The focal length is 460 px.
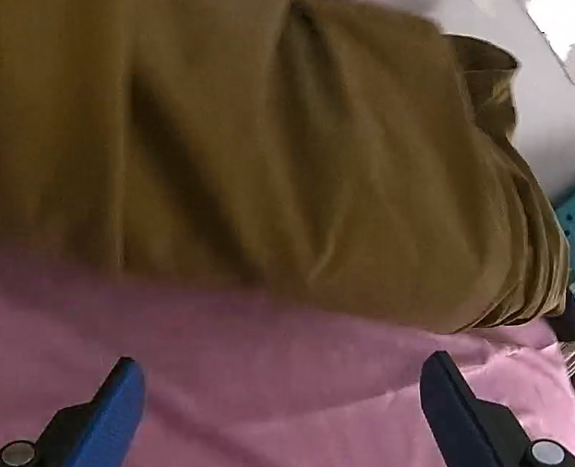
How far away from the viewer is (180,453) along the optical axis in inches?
6.40

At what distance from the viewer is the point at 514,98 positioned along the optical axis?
561mm

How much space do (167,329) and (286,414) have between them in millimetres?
67

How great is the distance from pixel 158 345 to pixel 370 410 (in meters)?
0.120

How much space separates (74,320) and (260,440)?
0.094 metres

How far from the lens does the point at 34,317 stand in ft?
0.532

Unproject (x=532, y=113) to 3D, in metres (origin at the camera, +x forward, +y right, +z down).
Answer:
(0.602, 0.365, -0.179)

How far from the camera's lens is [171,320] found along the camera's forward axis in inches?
7.82

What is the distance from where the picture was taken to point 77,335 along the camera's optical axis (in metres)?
0.170

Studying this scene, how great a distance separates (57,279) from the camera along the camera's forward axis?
0.574 feet

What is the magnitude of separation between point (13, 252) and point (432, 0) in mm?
424

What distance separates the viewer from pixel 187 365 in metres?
0.190

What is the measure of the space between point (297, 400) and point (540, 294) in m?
0.226

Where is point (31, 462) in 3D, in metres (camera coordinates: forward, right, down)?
(0.064, -0.045, 0.040)

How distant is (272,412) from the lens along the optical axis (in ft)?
0.651

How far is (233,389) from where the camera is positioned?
7.66 inches

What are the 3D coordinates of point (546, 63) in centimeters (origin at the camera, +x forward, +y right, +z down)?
(50.7, 34.0, -22.5)
